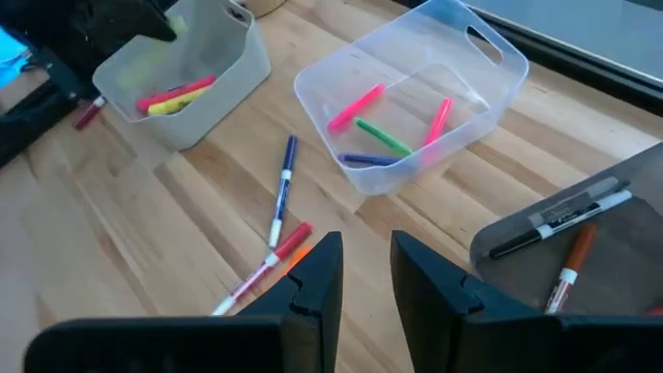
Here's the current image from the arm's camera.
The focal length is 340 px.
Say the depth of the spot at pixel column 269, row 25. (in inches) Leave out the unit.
20.3
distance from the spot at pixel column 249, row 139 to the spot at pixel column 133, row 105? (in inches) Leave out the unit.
7.3
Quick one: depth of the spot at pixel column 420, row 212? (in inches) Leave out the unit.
13.6
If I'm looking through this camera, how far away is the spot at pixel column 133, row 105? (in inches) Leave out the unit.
18.5
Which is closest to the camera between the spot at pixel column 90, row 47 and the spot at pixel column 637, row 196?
spot at pixel column 637, row 196
